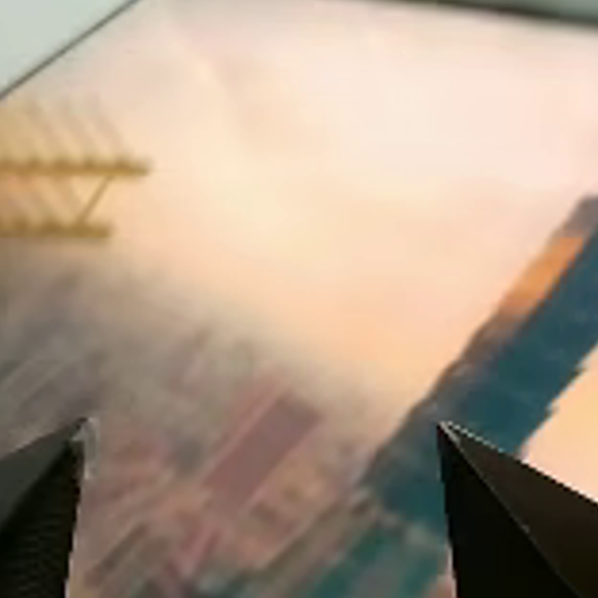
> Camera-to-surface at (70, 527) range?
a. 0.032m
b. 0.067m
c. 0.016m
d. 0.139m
d.
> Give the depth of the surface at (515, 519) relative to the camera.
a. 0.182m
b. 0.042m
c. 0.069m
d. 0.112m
d.
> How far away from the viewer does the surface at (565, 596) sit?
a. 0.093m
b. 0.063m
a.
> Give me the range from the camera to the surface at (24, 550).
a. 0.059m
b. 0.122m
b.
